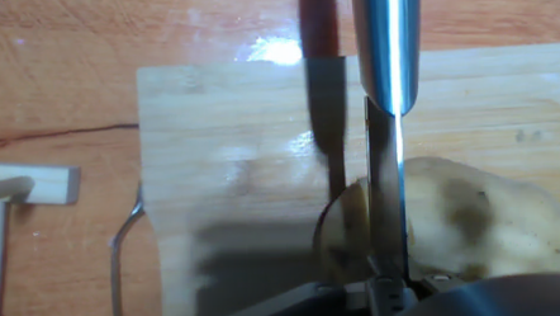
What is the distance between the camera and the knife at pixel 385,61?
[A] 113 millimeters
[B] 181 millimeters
B
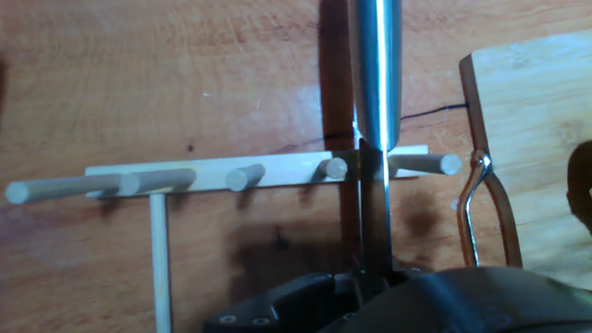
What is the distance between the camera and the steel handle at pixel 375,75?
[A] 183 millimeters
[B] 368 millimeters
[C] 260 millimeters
A
